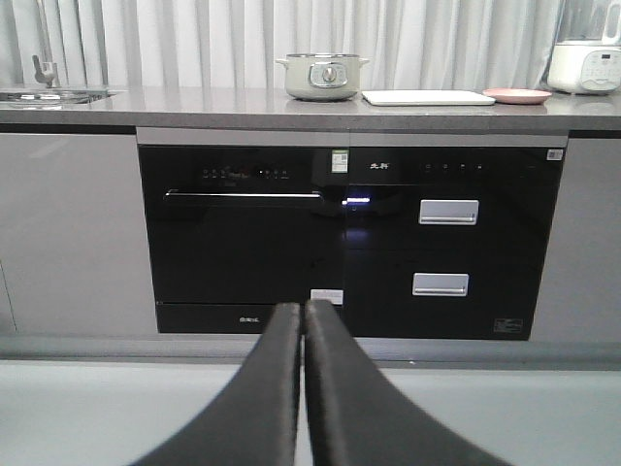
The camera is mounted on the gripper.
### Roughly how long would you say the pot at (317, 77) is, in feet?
Roughly 0.8 feet.

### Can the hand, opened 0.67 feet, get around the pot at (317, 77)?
Yep.

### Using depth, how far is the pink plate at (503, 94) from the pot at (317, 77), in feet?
Roughly 1.9 feet.

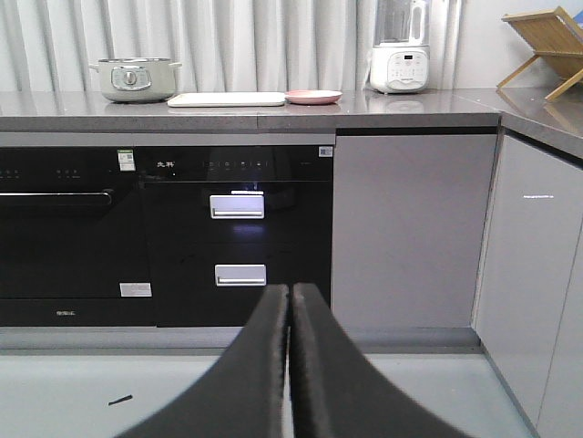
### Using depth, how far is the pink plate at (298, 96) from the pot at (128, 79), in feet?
Roughly 1.8 feet.

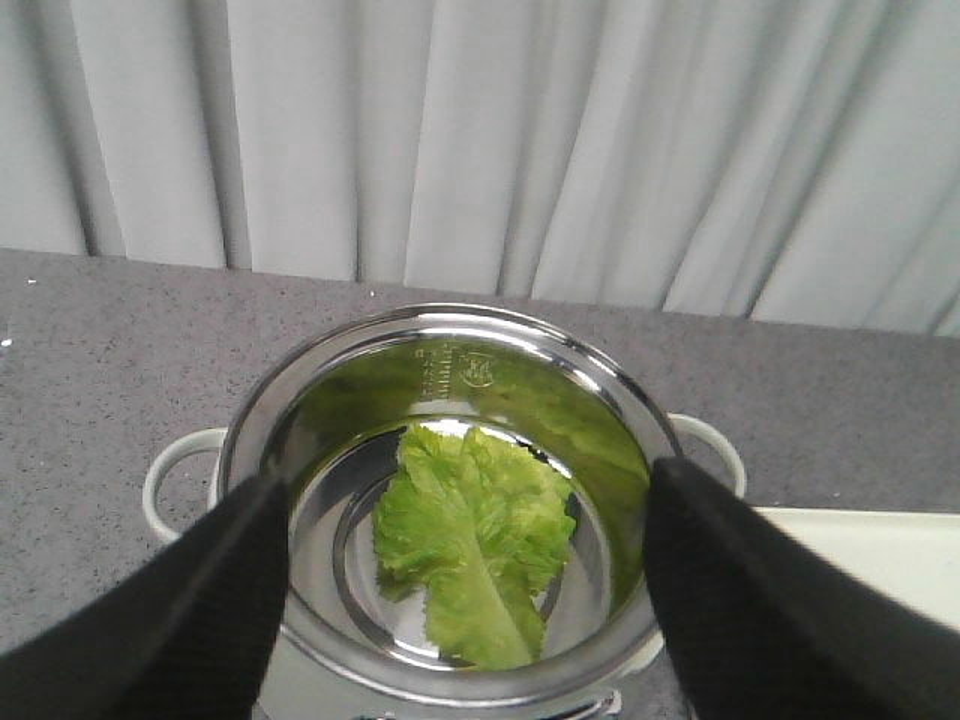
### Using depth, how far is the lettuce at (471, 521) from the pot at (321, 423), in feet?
Roughly 0.3 feet.

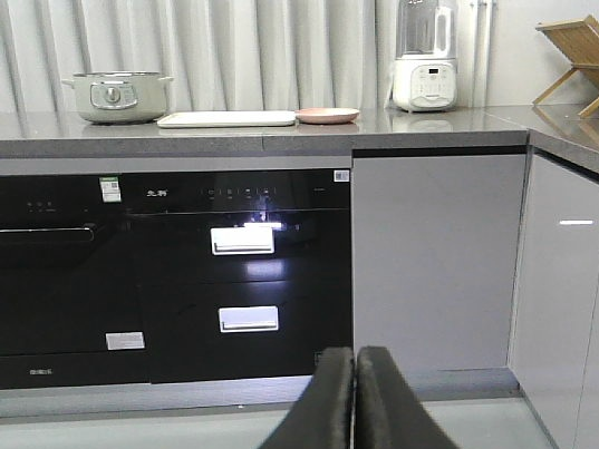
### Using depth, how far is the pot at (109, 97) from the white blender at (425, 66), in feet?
Roughly 3.1 feet.

